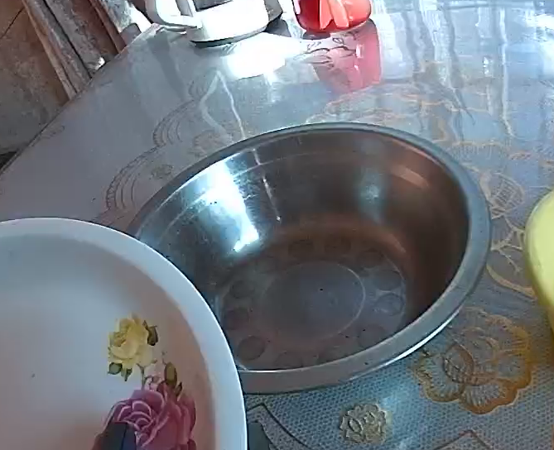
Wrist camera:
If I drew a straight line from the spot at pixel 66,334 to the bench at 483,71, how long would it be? 40.8 centimeters
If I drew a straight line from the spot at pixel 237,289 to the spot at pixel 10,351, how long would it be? 15.2 centimeters
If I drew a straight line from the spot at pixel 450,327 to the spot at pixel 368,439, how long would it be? 6.8 centimeters
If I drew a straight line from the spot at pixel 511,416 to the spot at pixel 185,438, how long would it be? 14.3 centimeters
